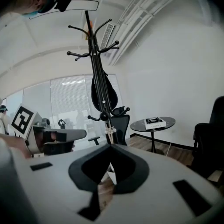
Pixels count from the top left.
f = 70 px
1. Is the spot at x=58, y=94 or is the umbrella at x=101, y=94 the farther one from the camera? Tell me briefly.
The spot at x=58, y=94 is further.
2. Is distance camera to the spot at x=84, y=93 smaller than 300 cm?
yes
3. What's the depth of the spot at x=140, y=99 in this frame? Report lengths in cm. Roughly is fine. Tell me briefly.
That's 182 cm.
